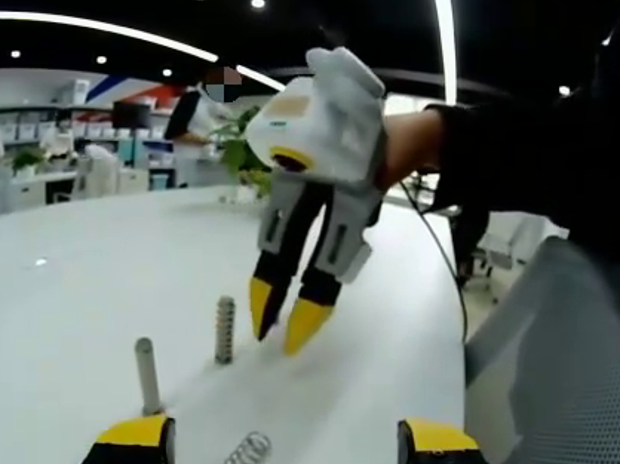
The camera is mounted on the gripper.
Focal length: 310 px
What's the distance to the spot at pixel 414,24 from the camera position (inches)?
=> 113.6 in
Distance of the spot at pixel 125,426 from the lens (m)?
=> 0.075 m
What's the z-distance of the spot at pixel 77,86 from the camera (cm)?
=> 326.8 cm
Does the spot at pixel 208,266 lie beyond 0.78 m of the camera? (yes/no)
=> No
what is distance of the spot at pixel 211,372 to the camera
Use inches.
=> 8.8 in
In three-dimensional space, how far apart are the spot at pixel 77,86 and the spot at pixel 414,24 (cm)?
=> 447.4 cm
